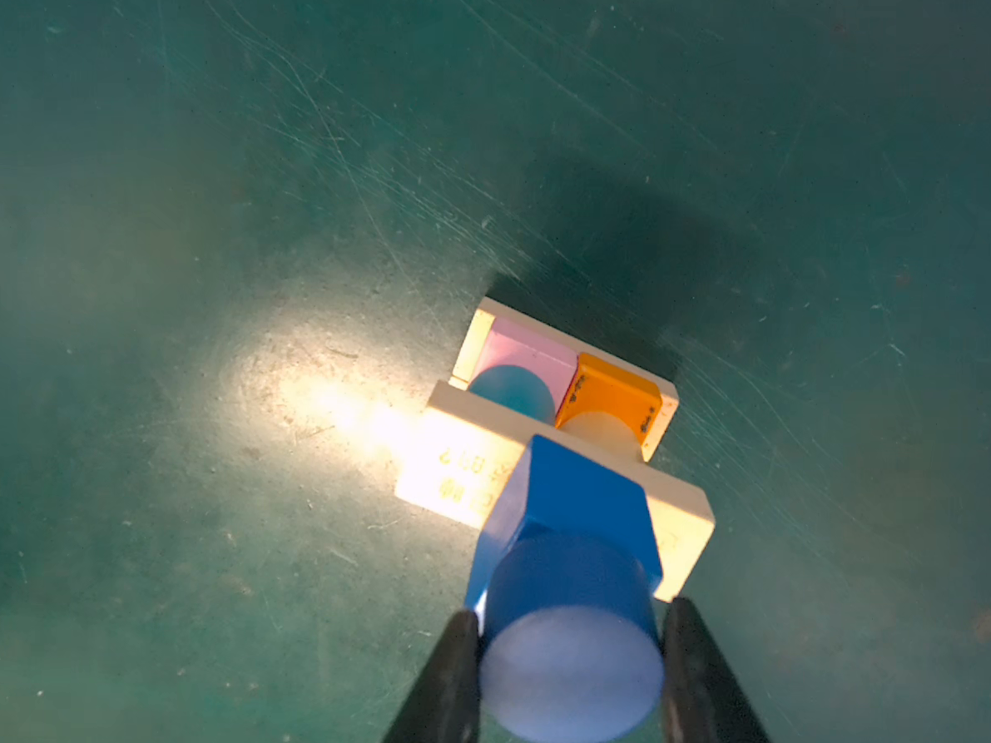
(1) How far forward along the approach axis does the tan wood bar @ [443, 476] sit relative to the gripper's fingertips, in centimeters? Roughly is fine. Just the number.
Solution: 4
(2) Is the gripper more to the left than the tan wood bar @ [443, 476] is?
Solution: No.
